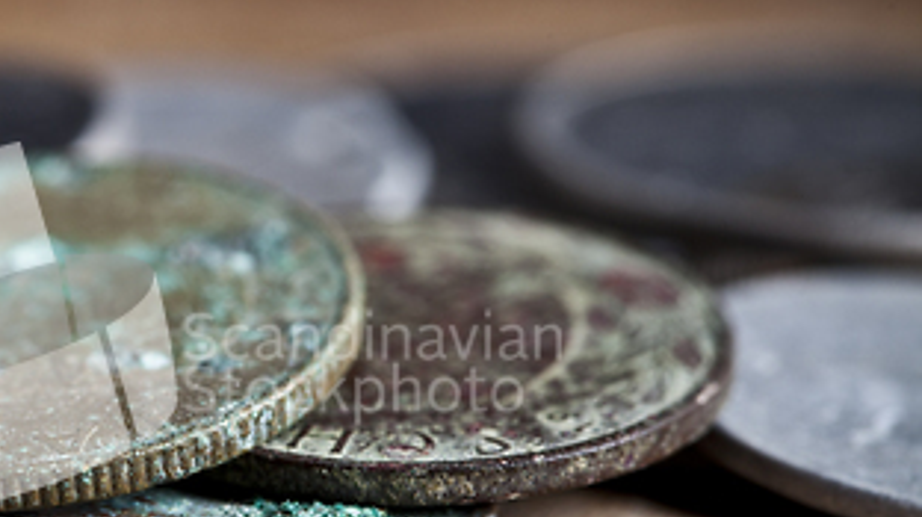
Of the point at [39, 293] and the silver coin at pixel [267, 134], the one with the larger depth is the silver coin at pixel [267, 134].
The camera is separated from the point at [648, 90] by 116 millimetres.
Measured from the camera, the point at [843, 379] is 84 millimetres away.
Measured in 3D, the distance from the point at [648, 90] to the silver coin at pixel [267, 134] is 22 millimetres.
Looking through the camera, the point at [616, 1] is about 137 millimetres away.
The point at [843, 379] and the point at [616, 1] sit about 58 millimetres from each other.
